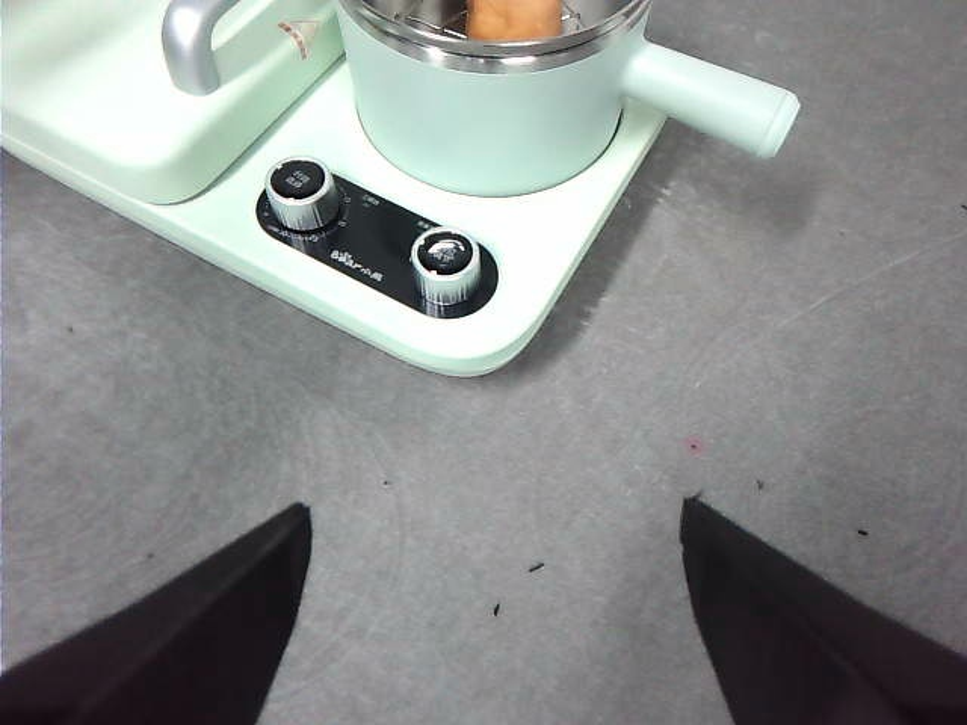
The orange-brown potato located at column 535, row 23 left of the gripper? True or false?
False
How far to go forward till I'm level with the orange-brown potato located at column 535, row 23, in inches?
10.0 in forward.
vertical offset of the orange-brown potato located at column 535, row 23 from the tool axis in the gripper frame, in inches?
Go 4.1 in up.
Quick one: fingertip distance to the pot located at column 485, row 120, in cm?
24.1 cm, roughly.
